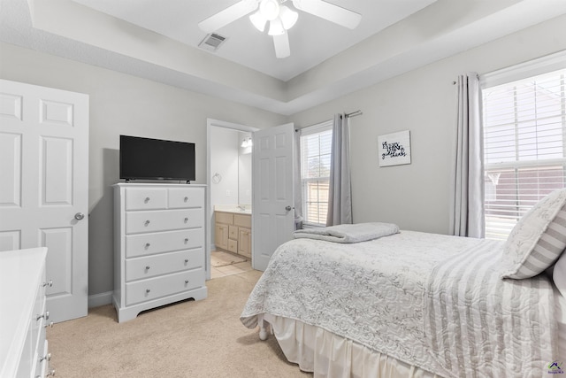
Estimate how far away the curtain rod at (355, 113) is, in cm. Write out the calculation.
Opposite edges: (345, 116), (362, 111)
Physical size ≈ 23.2 cm
Size in pixels = √((362 − 345)² + (116 − 111)²) = 18 px
Focal length ≈ 270 px
Distance from the camera = focal length × physical size ÷ size in pixels = 270 × 23.2 ÷ 18 = 348.0 cm
